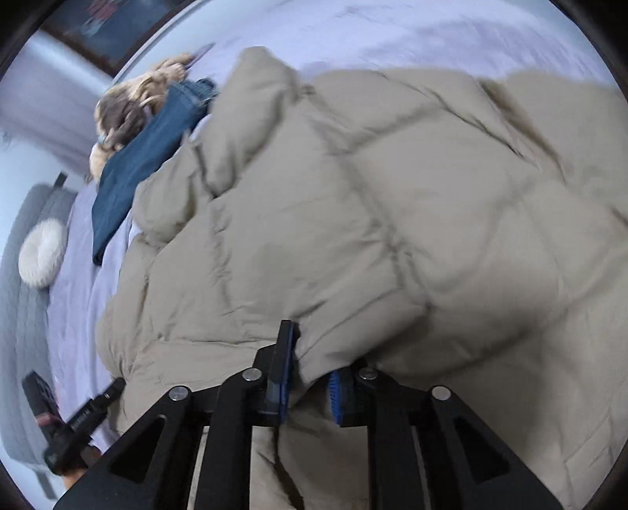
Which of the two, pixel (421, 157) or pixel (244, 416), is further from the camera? Pixel (421, 157).
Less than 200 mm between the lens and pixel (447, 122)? Yep.
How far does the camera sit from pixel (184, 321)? 158 mm.
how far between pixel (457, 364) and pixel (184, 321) 174 mm.
